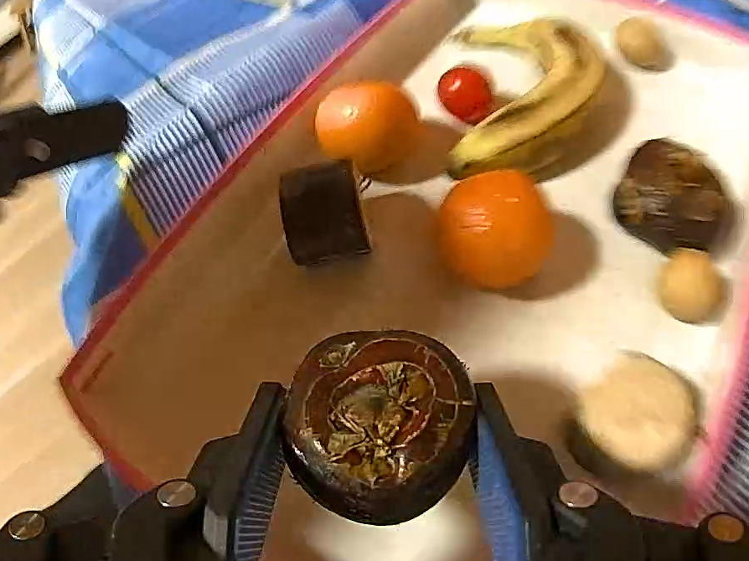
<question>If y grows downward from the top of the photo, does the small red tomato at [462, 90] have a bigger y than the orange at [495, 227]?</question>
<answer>no</answer>
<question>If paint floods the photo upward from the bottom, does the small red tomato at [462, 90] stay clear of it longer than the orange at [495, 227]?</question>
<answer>yes</answer>
